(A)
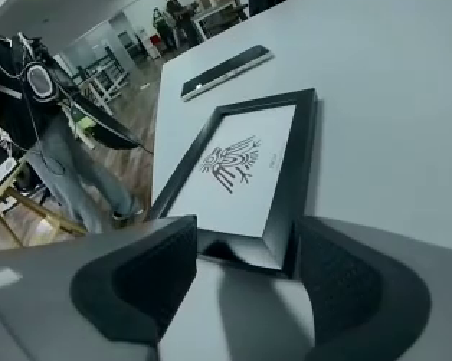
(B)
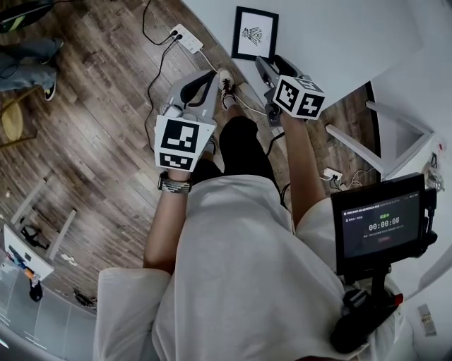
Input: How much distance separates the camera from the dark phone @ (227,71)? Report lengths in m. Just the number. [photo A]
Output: 0.297
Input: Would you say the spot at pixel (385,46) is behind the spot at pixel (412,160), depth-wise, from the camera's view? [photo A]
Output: yes
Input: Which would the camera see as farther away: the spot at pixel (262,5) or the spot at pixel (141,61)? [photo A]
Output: spot at pixel (141,61)
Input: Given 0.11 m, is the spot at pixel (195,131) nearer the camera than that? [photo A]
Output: no
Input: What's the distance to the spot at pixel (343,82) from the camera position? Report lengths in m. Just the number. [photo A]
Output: 0.166
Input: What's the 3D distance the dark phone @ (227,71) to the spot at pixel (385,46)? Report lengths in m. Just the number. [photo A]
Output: 0.218
